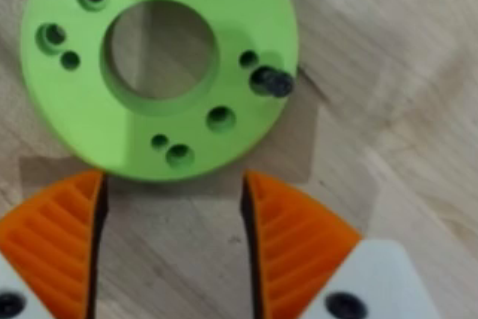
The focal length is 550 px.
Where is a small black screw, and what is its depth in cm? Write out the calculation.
Pixel: (274, 82)
Endpoints: (252, 76), (293, 90)
Size in the image = √((293 − 252)² + (90 − 76)²) = 43 px
Physical size ≈ 1.4 cm
Distance from the camera = focal length × physical size / size in the image = 550 × 1.4 / 43 = 17.9 cm
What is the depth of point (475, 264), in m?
0.231
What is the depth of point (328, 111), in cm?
20.0
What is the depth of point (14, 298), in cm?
11.8
